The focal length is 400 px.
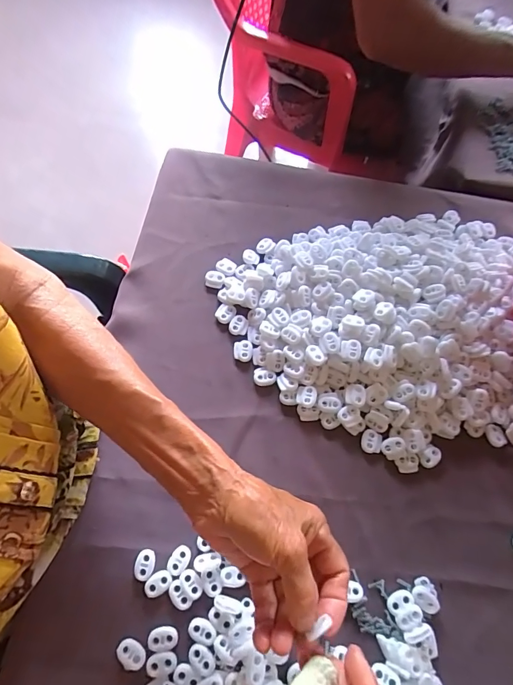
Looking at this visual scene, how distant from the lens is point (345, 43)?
23.92 inches

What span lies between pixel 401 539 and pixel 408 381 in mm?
140

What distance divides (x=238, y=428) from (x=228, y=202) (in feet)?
0.89

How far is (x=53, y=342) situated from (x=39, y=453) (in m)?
0.08

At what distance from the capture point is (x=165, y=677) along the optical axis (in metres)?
0.30

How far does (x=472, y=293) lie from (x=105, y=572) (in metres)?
0.43

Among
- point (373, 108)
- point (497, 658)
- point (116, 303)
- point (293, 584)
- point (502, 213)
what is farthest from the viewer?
point (373, 108)

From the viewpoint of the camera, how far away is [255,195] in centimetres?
48.8

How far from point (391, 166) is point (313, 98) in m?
0.20

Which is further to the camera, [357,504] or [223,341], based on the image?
[223,341]

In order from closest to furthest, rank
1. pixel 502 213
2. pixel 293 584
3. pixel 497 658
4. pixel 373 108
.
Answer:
pixel 293 584 → pixel 497 658 → pixel 502 213 → pixel 373 108

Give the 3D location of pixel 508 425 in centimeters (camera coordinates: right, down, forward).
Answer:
(24.2, 8.0, 38.3)

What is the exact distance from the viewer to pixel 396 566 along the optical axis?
1.121 feet

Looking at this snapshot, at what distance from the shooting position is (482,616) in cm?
33.0

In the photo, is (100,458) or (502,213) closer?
(100,458)

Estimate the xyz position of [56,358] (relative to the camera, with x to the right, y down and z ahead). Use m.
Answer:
(-0.147, 0.012, 0.294)

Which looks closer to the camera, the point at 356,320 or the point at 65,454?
the point at 65,454

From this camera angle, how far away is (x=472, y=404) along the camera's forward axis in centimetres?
38.3

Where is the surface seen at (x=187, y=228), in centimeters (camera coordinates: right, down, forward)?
(-8.2, -13.3, 46.9)

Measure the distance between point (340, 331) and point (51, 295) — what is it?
0.26 metres

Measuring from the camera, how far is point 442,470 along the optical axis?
37.4 cm

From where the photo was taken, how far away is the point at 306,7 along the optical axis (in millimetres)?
746

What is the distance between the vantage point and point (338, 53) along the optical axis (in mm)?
625
